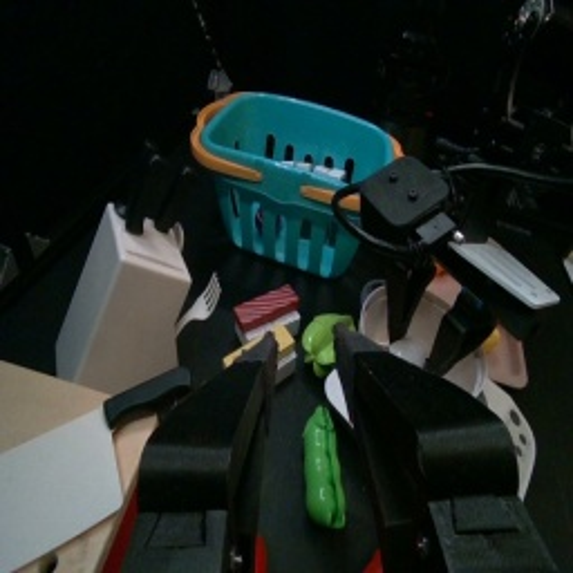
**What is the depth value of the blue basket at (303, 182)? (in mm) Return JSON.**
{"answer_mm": 403}

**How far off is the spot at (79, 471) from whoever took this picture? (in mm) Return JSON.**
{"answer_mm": 174}

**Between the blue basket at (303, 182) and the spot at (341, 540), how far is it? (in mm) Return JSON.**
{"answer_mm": 274}

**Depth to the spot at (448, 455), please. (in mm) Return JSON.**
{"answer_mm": 71}

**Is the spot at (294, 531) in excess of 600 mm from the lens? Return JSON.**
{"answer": false}

